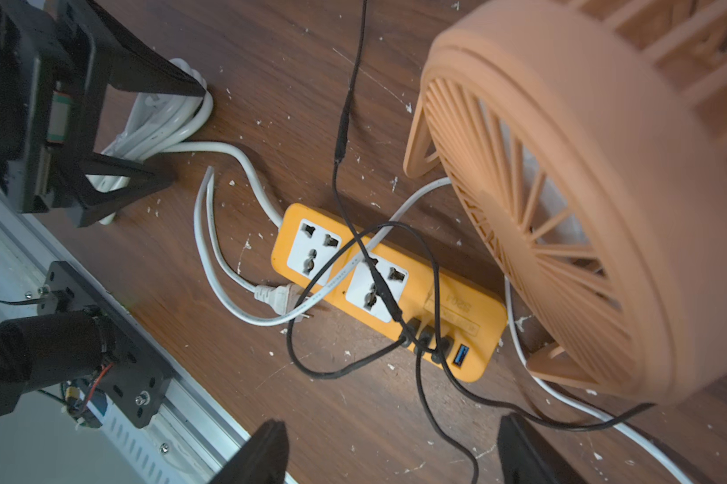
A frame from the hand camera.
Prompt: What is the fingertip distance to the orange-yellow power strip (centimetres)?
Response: About 13.0 cm from the orange-yellow power strip.

